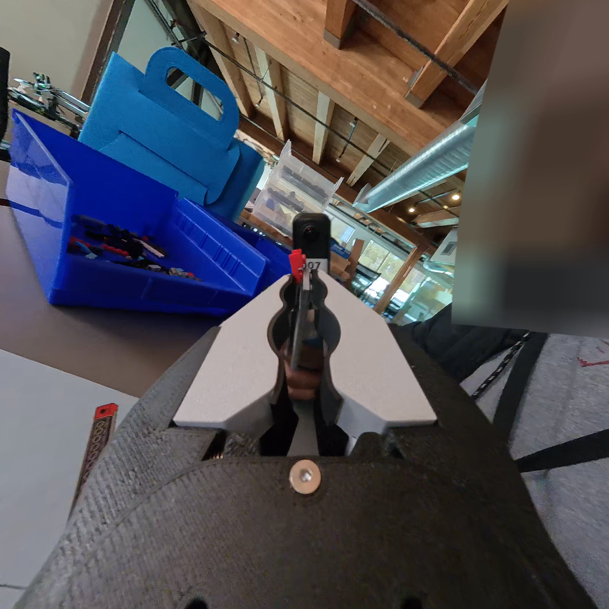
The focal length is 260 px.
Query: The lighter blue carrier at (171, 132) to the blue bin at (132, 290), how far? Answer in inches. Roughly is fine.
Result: Around 18 inches.
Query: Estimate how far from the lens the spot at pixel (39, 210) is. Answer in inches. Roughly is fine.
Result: Around 9 inches.
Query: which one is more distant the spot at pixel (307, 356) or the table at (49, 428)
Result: The spot at pixel (307, 356).
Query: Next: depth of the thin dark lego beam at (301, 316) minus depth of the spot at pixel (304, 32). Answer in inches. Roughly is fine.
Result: Around -116 inches.
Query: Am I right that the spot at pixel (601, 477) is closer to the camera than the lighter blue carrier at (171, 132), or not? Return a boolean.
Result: True
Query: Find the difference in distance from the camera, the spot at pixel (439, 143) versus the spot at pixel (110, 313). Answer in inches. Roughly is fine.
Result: Around 94 inches.
